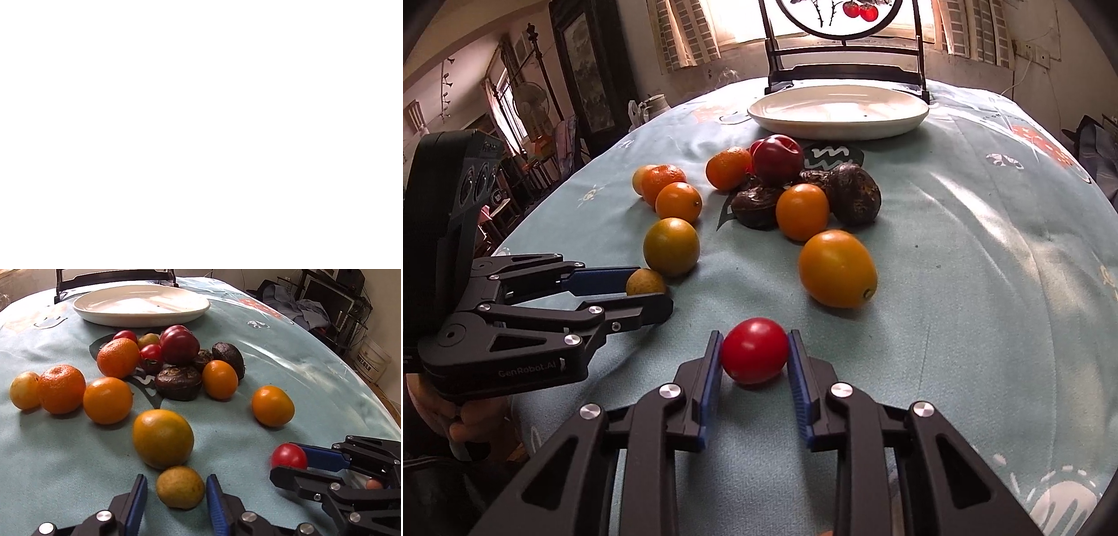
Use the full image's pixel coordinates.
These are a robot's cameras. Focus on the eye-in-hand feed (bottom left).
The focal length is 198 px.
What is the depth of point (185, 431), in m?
0.123
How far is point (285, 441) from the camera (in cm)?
16.2
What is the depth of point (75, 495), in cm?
11.3
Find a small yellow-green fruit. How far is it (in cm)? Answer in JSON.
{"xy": [179, 487], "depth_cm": 10.7}
